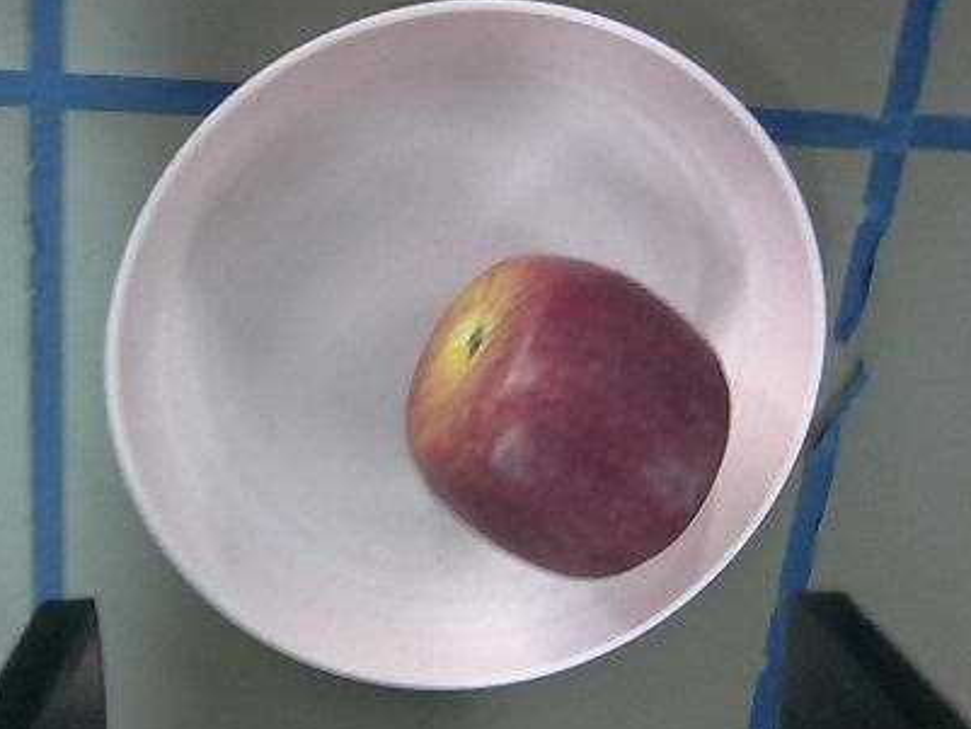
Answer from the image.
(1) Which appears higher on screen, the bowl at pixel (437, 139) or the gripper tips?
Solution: The bowl at pixel (437, 139).
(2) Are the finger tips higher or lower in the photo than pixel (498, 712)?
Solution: Higher.
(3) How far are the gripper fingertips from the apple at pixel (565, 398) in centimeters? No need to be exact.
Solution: About 11 cm.
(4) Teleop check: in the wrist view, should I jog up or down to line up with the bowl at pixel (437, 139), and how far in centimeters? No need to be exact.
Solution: Up by 6 cm.
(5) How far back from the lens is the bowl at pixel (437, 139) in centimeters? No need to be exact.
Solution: About 31 cm.
